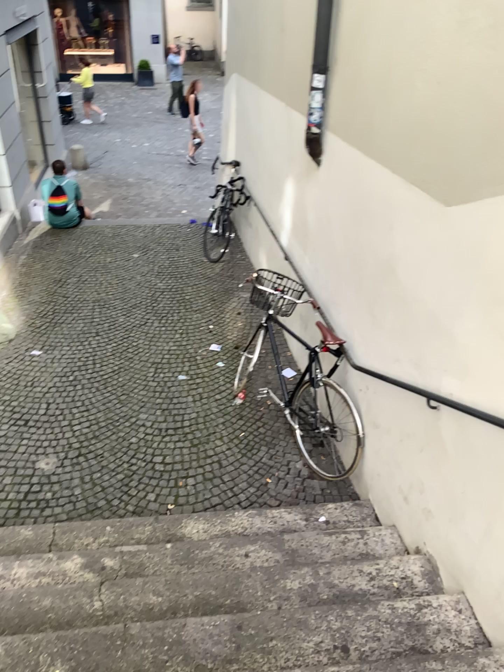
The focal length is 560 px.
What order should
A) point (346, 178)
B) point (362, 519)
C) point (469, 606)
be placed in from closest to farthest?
point (469, 606)
point (362, 519)
point (346, 178)

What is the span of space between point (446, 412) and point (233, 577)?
1230 millimetres

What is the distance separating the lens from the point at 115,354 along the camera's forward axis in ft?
16.2

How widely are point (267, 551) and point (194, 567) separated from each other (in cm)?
39

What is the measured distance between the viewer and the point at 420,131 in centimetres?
258

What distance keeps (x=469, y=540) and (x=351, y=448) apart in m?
1.32

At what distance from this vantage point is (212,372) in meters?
4.75

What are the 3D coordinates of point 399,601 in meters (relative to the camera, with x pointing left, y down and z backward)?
(-0.63, 1.16, -2.37)

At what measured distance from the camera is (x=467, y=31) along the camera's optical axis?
2.16 m

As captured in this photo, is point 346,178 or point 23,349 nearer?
point 346,178

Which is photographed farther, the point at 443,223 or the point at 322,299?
the point at 322,299

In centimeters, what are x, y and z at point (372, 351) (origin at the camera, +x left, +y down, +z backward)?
(-73, 14, -332)

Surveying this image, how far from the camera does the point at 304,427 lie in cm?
423

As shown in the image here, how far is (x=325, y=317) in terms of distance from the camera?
4.27m

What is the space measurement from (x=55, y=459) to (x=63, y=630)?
1744 mm

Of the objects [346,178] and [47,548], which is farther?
[346,178]

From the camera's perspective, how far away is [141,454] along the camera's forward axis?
388cm

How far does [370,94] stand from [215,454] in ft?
8.24

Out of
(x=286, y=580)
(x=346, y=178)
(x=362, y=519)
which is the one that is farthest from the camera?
(x=346, y=178)

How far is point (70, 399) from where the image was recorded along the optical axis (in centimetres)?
437

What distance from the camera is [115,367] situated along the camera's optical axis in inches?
188

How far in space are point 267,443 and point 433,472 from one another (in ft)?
5.26

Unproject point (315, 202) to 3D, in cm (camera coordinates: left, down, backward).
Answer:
(-50, -99, -436)
